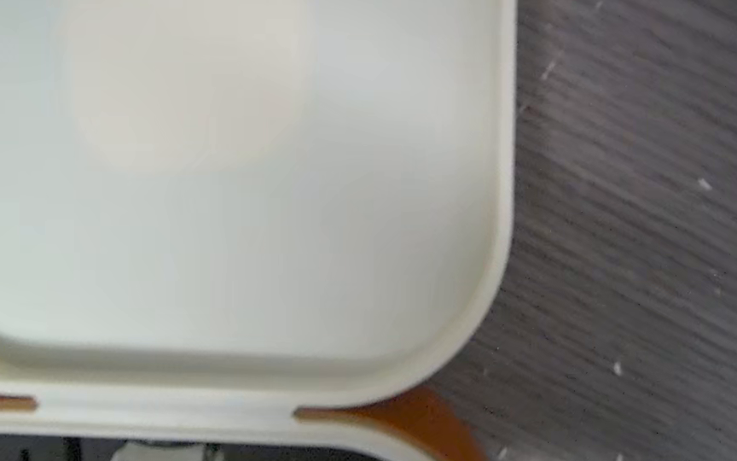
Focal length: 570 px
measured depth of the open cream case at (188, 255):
9.4 centimeters
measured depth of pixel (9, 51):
9.3 centimeters
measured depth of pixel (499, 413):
10.5 centimeters
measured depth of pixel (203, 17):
8.7 centimeters
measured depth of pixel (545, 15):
8.8 centimeters
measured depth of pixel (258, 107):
8.9 centimeters
